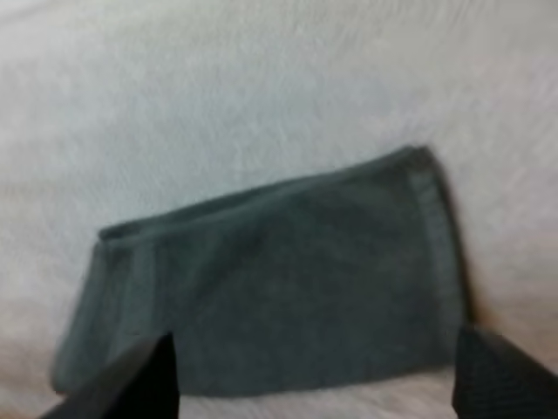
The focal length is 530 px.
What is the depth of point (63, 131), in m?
0.500
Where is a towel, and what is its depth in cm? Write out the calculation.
Location: (279, 279)
Edge pixels: (230, 194), (273, 393)
Size in the image = sqrt((273 - 230)^2 + (393 - 194)^2) = 204 px
True size: about 14.6 cm
Distance from the camera = focal length * true size / size in the image = 530 * 14.6 / 204 = 37.9 cm
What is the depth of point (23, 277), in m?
0.468
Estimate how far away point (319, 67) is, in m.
0.402
